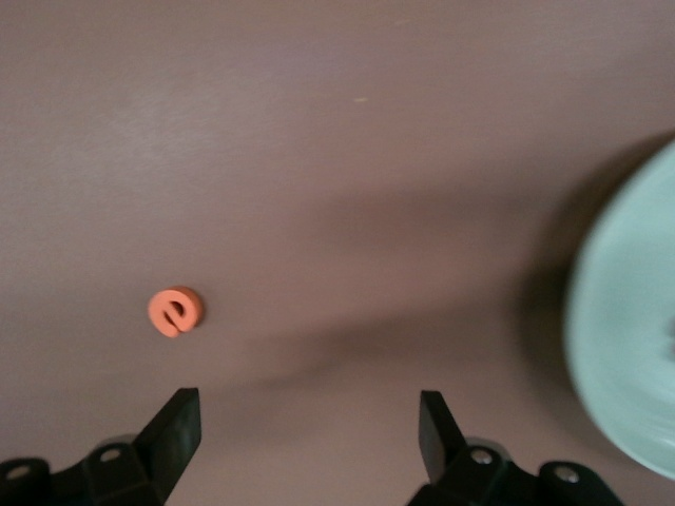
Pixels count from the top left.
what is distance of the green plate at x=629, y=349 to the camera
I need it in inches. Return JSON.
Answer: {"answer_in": 8.5}
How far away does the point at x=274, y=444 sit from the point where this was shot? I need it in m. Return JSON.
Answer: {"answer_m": 0.239}
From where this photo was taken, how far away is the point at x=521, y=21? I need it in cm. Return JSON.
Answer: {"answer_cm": 19.1}
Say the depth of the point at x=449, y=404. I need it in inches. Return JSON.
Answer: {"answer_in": 9.1}
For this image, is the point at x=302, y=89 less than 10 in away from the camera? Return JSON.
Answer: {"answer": true}
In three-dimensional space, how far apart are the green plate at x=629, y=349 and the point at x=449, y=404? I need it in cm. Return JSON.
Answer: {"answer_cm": 10.0}
